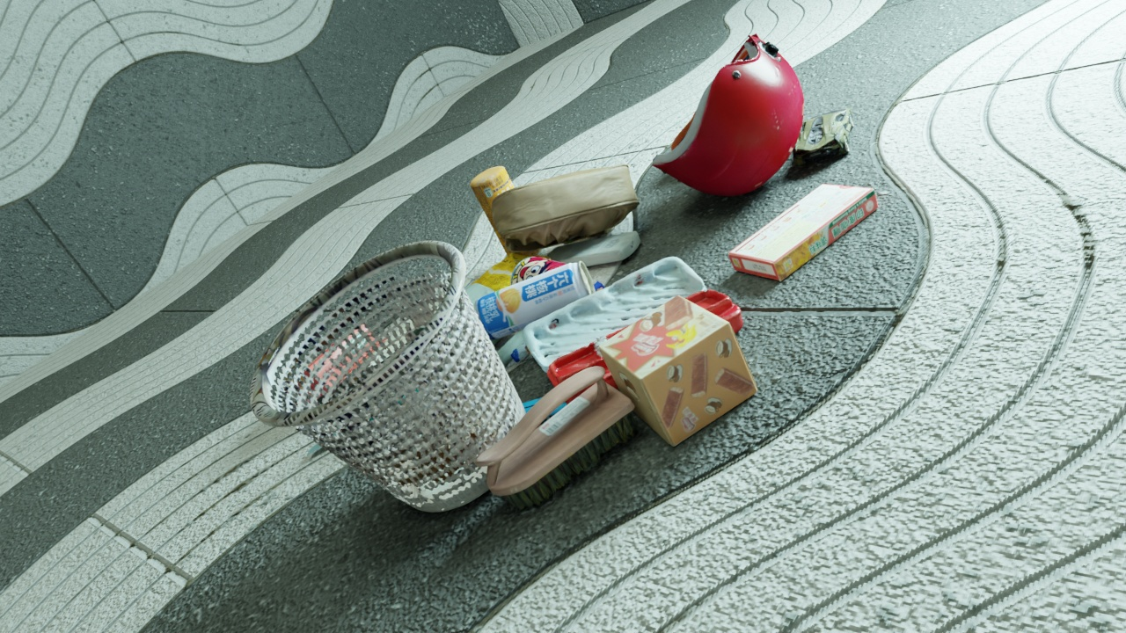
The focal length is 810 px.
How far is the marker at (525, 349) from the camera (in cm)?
98.1
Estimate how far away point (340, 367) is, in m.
1.099
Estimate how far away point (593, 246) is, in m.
1.115
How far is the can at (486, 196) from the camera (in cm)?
122.7
